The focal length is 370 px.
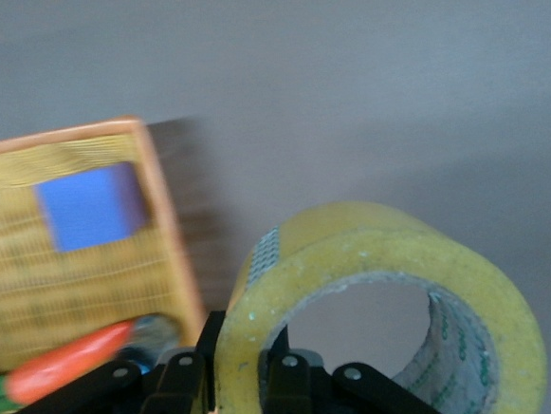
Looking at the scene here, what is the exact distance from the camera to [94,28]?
33.5cm

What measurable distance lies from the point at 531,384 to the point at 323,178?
0.849 ft

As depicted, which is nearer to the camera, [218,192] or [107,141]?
[107,141]

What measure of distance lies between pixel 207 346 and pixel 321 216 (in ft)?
0.21

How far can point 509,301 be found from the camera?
4.64 inches

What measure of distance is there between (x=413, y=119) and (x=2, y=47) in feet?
1.29

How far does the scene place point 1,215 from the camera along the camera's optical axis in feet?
1.19

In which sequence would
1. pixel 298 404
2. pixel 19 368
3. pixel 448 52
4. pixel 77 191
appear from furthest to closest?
pixel 19 368 > pixel 448 52 > pixel 77 191 > pixel 298 404

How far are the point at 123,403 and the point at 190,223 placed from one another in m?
0.27

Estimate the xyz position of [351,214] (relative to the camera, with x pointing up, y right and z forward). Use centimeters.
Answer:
(-0.3, 2.8, 13.8)

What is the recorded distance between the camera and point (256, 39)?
13.34 inches

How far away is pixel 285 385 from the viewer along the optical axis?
10.4cm

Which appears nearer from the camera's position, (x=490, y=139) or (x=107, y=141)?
(x=107, y=141)

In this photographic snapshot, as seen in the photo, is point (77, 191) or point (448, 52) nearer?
point (77, 191)

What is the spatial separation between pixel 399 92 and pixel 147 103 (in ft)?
0.79

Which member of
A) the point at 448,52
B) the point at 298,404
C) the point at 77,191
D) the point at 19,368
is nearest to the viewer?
the point at 298,404

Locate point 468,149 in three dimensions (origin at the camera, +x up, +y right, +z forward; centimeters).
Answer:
(5.6, 18.8, 36.1)

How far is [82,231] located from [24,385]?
19.4 centimetres

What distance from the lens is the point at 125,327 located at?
0.37m

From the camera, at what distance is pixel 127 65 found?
0.34 m

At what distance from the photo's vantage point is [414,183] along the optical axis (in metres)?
0.37

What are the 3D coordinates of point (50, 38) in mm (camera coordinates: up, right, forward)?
(156, -209, 335)

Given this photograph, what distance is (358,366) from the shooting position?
0.371 ft
